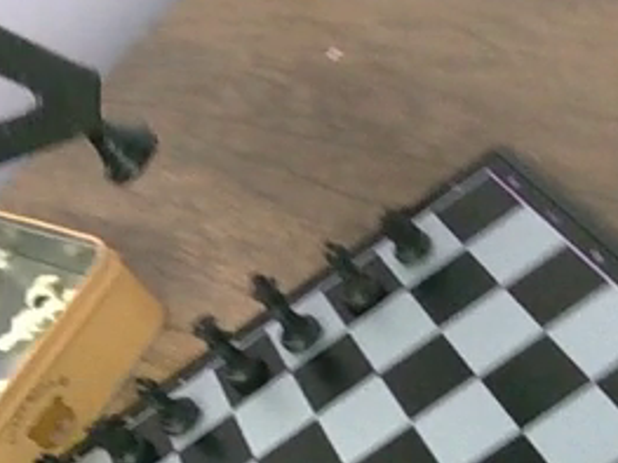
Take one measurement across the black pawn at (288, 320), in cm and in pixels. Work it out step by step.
Physical size ≈ 3.9 cm
Opposite edges: (252, 284), (312, 344)
Apparent size = √((312 - 252)² + (344 - 284)²) = 85 px
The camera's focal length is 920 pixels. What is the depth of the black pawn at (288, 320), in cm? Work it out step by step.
Depth = focal length · physical size / apparent size = 920 · 3.9 / 85 = 42.2 cm
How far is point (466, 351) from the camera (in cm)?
37.1
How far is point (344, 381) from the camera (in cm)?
39.1
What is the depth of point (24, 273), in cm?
58.4
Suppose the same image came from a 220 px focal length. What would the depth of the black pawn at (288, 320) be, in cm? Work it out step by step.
Depth = focal length · physical size / apparent size = 220 · 3.9 / 85 = 10.1 cm
